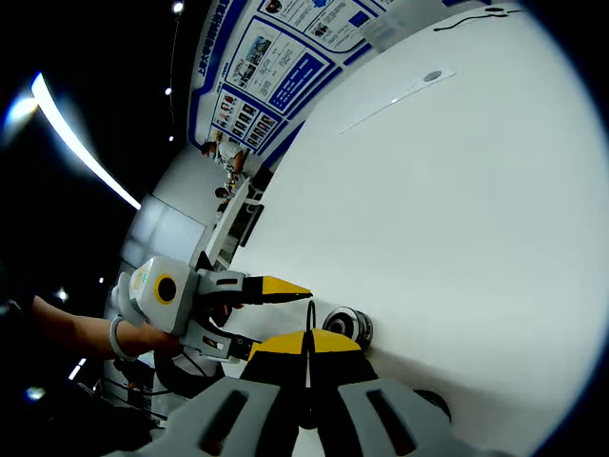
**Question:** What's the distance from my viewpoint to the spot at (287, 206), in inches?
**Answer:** It's roughly 18.0 in from the lens.

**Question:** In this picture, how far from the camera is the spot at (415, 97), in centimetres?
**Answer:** 23.3 cm from the camera.

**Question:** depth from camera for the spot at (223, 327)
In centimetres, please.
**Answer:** About 44.6 cm.

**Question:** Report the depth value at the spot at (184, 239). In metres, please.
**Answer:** The depth is 3.593 m.

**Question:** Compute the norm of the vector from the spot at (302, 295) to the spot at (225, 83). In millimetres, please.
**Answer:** About 2980 mm, straight-line.

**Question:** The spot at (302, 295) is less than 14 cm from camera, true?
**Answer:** no

